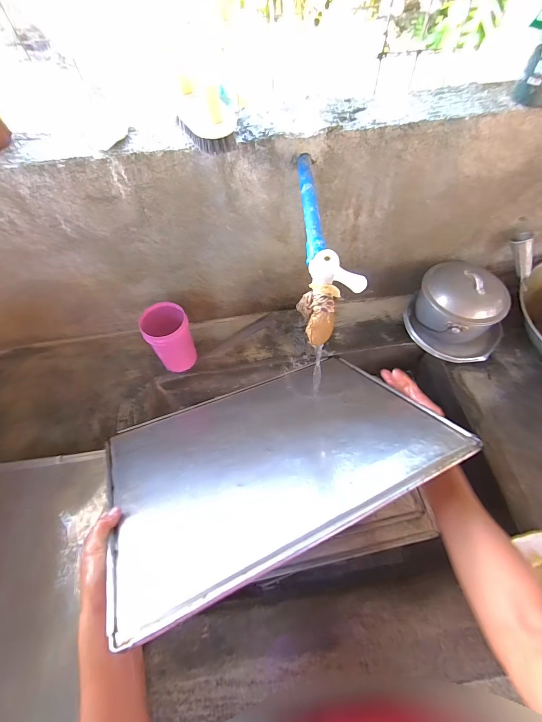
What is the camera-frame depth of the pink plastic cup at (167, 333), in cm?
68.8
